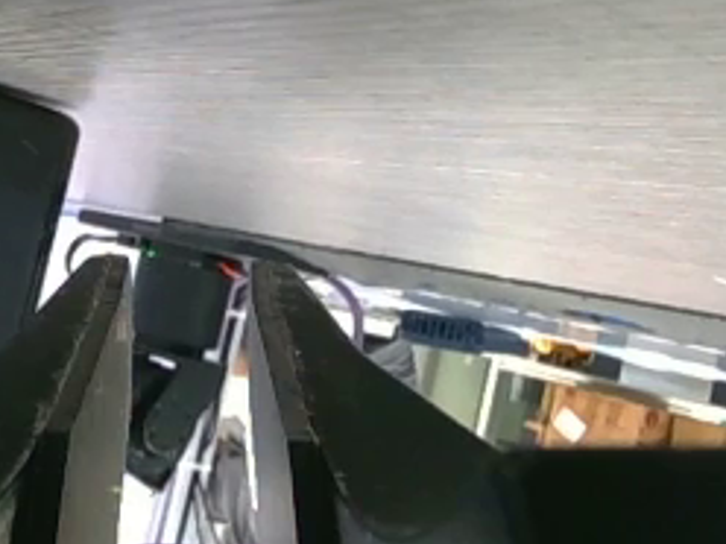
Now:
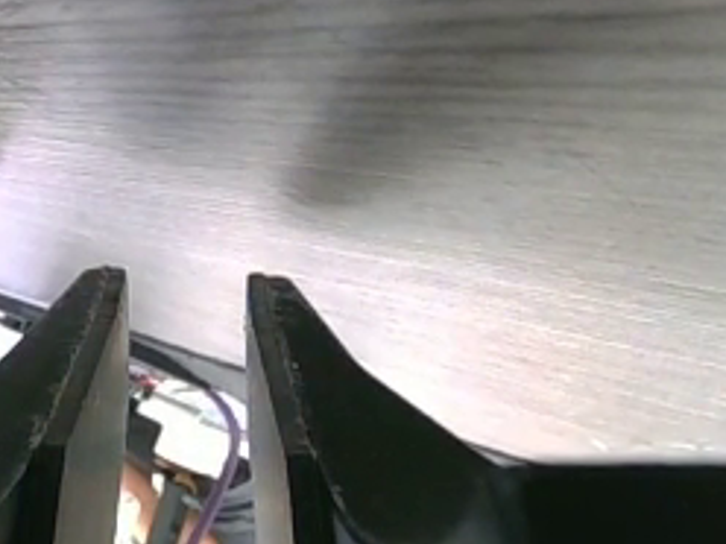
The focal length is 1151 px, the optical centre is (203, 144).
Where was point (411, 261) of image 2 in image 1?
[504, 139]
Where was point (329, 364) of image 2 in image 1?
on the gripper
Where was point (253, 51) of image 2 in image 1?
out of view
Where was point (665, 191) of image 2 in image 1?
out of view
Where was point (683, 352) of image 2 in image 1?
out of view
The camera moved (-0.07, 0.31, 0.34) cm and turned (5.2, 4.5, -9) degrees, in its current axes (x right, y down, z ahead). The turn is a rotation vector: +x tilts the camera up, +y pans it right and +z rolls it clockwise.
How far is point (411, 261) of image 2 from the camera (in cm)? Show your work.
Same point in image 1: (504, 139)
Lens distortion: small
Without the rotation = (504, 139) rotated by (-5.2, -4.5, 9) degrees = (400, 282)
Parallax in y = 282 - 261 = 21 px
Pixels from centre = 282 - 144 = 138 px
Depth = (focal length · move down - pixels from centre · move ahead) / parallax = (1151 · 0.31 - 138 · 0.34) / 21 = (356.81 - 46.92) / 21 = 309.89 / 21 = 14.8 cm
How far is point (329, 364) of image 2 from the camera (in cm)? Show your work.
Same point in image 1: it moves with the camera, so can't triangulate
Depth ≈ 10.6 cm
